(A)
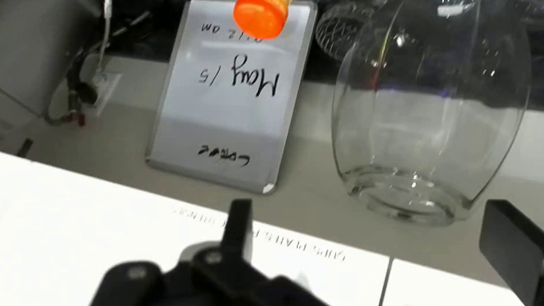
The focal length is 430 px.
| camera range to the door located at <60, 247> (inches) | 17 |
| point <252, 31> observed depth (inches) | 24 |
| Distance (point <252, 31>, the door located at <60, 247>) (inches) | 15 |
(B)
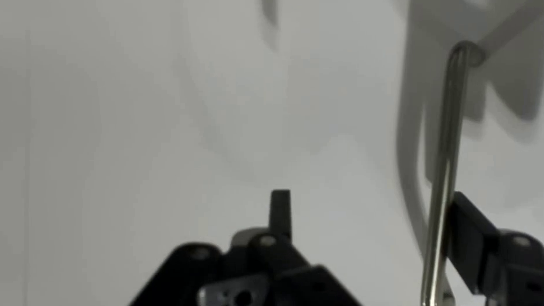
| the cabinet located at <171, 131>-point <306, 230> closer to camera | point <306, 230> |
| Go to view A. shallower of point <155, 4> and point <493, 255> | point <493, 255> |
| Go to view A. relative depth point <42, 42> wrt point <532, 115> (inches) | 6 |
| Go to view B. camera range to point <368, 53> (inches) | 8 |
